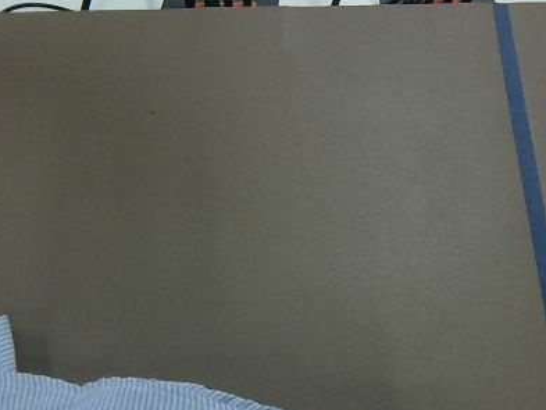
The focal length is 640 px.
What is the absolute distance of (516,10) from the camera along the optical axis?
1.349 ft

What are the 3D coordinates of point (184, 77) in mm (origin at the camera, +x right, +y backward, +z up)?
(-53, -397, 76)

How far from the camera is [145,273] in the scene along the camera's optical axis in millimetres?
335

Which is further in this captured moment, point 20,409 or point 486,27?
point 486,27

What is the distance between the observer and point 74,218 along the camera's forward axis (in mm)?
353

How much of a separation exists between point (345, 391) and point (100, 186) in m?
0.17

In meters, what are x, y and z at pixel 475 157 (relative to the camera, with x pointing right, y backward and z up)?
(0.115, -0.360, 0.027)

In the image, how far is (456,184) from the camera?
13.87 inches

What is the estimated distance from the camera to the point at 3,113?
1.280 feet

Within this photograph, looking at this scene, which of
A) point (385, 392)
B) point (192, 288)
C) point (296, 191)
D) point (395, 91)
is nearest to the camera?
point (385, 392)

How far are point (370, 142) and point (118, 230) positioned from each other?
0.482ft

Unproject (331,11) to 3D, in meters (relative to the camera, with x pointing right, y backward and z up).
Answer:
(0.038, -0.417, 0.123)

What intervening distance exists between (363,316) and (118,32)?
9.28 inches

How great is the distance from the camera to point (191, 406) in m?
0.29

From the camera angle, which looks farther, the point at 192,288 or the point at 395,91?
the point at 395,91

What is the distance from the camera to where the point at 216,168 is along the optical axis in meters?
0.36

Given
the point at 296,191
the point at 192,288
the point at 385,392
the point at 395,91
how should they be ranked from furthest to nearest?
the point at 395,91
the point at 296,191
the point at 192,288
the point at 385,392

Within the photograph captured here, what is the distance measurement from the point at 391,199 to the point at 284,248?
0.215 feet

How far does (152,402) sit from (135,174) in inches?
5.09

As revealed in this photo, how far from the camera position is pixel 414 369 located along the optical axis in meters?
0.30

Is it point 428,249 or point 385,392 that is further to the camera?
point 428,249

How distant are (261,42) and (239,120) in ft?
0.20

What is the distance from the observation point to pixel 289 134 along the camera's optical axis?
0.37m
